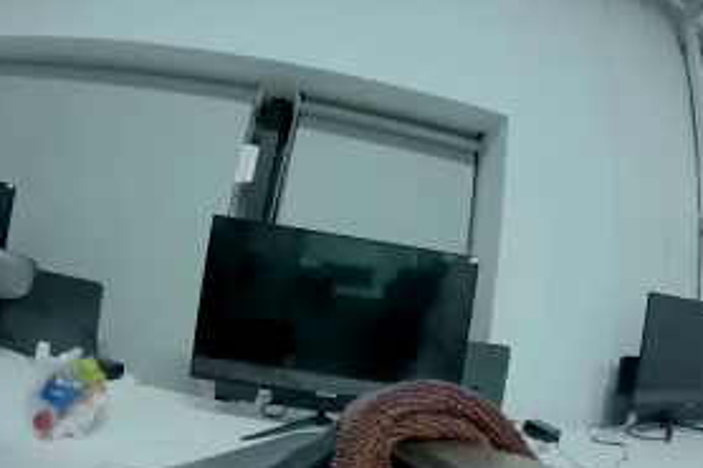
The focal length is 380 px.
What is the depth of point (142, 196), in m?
1.148
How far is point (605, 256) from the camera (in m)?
1.289
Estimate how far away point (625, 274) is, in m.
1.304
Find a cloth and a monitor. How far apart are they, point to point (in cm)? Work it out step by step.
Cloth: at (367, 446), depth ≈ 8.8 cm
Monitor: at (312, 312), depth ≈ 82.1 cm
Gap across the image ≈ 15.7 cm
Depth gap = 82.1 - 8.8 = 73.3 cm
Straight-line distance = √(gap across the image² + depth gap²) = √(15.7² + 73.3²) = 75.0 cm
